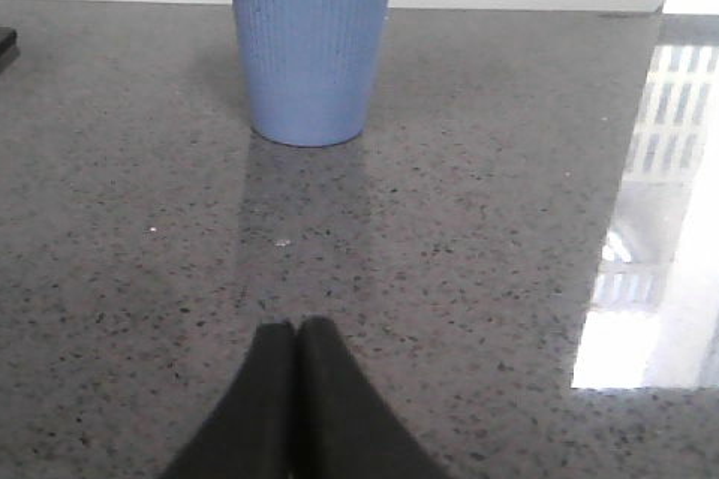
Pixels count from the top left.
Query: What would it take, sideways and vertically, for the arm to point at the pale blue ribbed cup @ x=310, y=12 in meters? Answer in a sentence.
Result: To center the pale blue ribbed cup @ x=310, y=12 on the tool axis, the gripper moves 0.005m to the right and 0.028m up.
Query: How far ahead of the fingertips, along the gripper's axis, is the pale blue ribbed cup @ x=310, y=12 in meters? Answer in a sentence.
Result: In the pointing direction, the distance still to close between the jaws and the pale blue ribbed cup @ x=310, y=12 is 0.204m.
